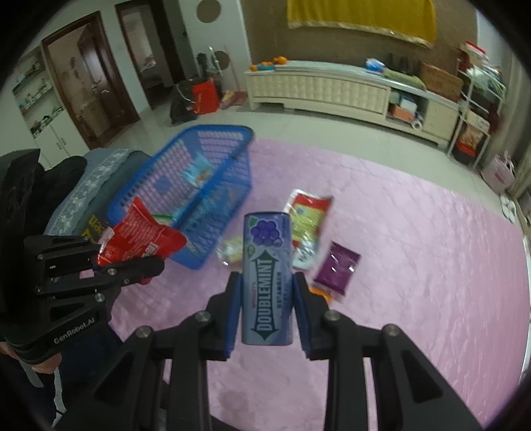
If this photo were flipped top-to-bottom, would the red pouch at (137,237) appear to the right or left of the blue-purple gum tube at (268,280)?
Left
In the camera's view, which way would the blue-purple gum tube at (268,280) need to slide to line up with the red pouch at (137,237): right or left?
Left
